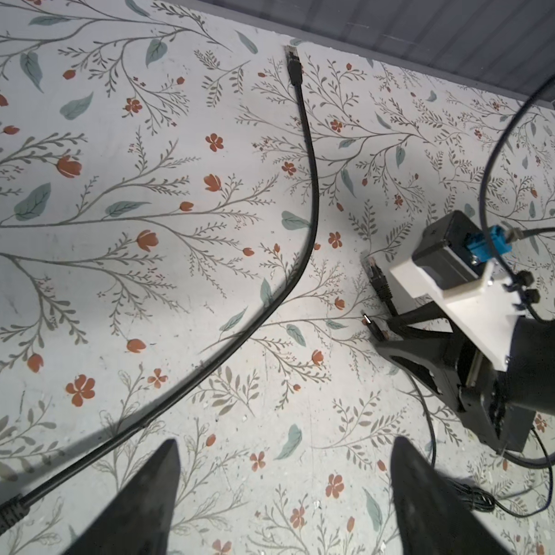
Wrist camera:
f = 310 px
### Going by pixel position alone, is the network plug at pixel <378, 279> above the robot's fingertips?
yes

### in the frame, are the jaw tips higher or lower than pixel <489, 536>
higher

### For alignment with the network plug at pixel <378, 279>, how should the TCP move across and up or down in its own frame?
right: 97mm, then down: 52mm

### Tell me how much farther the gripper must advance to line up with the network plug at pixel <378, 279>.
around 214mm

